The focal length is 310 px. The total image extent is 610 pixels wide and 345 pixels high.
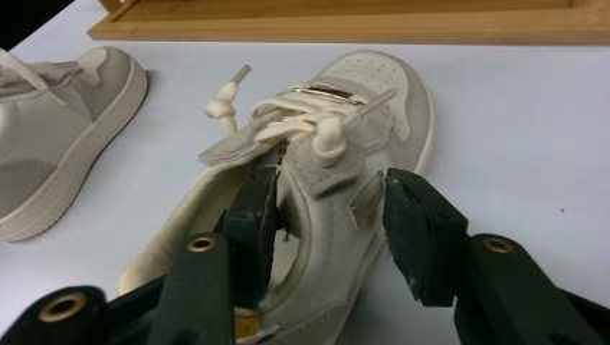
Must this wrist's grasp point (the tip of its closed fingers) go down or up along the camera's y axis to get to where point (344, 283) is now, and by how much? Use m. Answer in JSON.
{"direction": "down", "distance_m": 0.026}

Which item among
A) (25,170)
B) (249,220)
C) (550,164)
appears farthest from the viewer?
(25,170)

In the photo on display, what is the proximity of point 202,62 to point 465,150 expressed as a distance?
218 mm

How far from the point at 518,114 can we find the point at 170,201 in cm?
19.5

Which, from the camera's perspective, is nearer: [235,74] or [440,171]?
[440,171]

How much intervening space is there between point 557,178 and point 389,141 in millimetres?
83

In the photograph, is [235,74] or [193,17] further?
[193,17]

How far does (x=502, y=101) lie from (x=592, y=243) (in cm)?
7.9

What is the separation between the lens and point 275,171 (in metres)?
0.092

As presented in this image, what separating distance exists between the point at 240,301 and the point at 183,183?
0.444ft

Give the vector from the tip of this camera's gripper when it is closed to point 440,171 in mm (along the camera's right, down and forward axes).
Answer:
(57, -7, 38)

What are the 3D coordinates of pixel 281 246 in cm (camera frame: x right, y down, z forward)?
(-0.7, 2.2, 9.1)

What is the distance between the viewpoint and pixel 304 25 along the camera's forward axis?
0.241 metres

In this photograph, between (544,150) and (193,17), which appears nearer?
(544,150)

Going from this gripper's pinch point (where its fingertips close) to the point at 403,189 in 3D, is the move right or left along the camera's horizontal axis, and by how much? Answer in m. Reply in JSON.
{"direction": "right", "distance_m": 0.017}

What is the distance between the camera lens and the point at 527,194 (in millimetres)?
133

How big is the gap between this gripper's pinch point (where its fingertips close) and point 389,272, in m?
0.046

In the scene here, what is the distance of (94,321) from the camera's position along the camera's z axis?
0.052 metres

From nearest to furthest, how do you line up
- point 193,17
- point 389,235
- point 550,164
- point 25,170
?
point 389,235 < point 550,164 < point 25,170 < point 193,17

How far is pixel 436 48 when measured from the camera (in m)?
0.199

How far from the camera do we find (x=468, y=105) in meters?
0.167

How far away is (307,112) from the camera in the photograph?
103mm

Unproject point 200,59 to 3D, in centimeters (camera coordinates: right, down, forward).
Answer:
(-9.0, -9.8, 27.0)

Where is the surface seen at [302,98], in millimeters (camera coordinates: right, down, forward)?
(-1, -28, 117)

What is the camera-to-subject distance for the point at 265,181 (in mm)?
86

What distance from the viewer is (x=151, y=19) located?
1.106ft

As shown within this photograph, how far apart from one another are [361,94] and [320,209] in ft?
0.195
